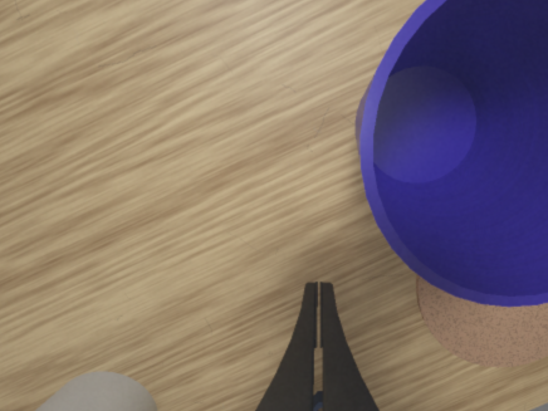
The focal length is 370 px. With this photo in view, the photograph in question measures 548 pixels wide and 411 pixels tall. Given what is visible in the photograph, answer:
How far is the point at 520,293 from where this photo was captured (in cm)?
9.1

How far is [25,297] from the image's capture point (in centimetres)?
20.1

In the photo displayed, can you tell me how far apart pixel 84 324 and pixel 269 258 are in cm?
9.9

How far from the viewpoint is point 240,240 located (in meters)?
0.187

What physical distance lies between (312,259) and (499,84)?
0.375ft

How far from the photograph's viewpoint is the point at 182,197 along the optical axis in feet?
0.602

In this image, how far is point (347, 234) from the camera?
0.183 metres

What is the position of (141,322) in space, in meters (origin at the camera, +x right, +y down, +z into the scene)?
(-0.065, 0.059, 0.202)

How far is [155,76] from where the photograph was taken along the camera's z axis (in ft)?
0.558

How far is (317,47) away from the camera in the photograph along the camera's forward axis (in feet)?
0.531

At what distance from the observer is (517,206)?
0.403 ft

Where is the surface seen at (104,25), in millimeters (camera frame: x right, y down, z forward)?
(-71, -77, 166)
